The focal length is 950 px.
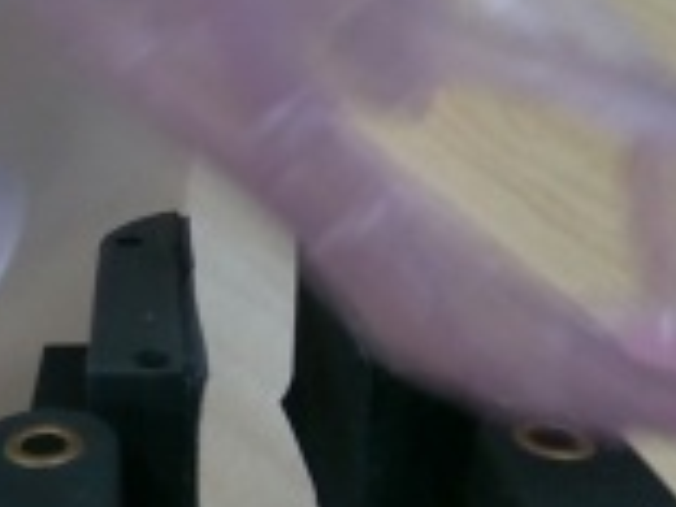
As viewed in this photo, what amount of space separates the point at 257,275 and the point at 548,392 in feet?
0.543

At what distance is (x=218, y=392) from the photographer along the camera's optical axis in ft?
0.716

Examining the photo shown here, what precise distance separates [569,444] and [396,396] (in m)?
0.013

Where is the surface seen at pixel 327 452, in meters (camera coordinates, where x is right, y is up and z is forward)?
(-0.001, -0.019, 0.091)

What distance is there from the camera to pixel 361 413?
81 mm

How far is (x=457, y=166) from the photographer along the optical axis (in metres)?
0.274

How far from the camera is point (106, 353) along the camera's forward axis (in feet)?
0.247

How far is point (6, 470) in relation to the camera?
6.4 cm

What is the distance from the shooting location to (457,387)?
8.0 cm

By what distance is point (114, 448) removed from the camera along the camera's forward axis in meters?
0.067

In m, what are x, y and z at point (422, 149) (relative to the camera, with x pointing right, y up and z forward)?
(0.023, 0.030, 0.276)

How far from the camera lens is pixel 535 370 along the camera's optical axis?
0.081 m

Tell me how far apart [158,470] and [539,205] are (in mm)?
208

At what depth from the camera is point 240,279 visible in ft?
0.785

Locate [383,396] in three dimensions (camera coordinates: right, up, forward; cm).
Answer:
(0.3, -1.2, 8.0)
